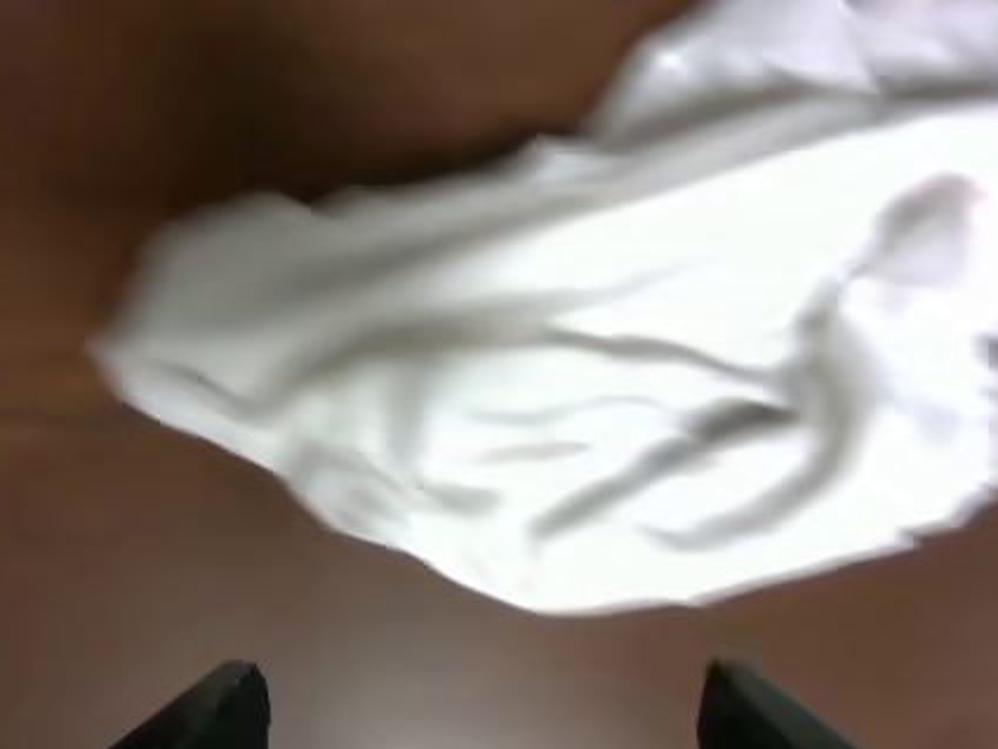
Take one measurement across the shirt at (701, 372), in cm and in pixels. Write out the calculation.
Actual size ≈ 19.3 cm
Endpoints: (626, 61), (753, 588)
Size in the image = √((753 - 626)² + (588 - 61)²) = 542 px
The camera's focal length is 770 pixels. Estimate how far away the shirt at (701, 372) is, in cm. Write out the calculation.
Depth = focal length × actual size / size in the image = 770 × 19.3 / 542 = 27.4 cm
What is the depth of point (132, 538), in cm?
23.6
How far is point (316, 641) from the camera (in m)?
0.243
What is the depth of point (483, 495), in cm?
25.4
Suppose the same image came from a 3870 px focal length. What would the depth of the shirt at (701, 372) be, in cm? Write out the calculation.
Depth = focal length × actual size / size in the image = 3870 × 19.3 / 542 = 137.8 cm
